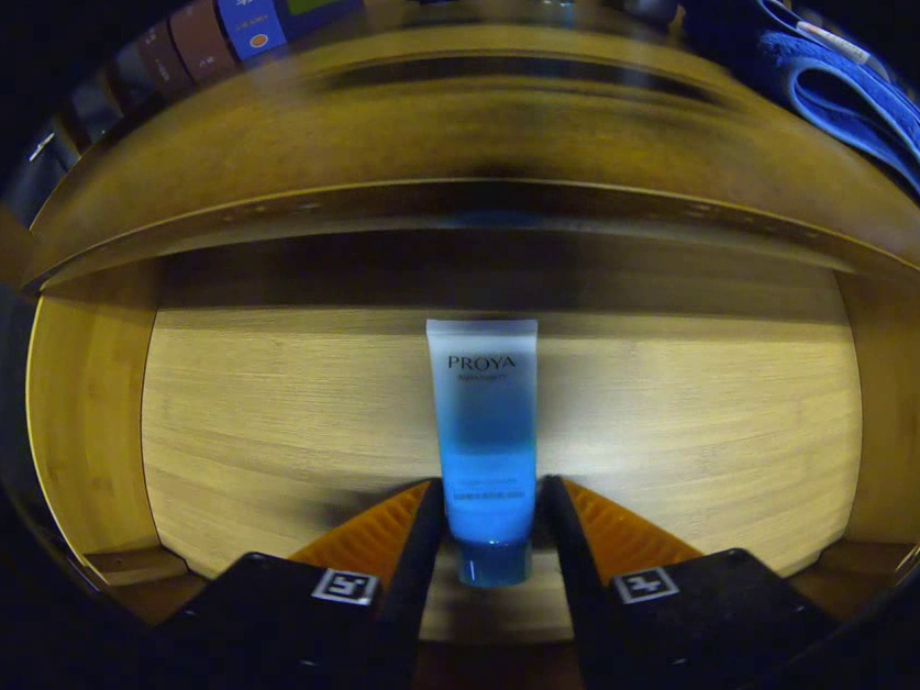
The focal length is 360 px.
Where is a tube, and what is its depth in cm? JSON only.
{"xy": [483, 431], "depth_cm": 11.5}
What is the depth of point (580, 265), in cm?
14.4
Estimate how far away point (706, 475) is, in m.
0.133
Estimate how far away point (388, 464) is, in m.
0.134
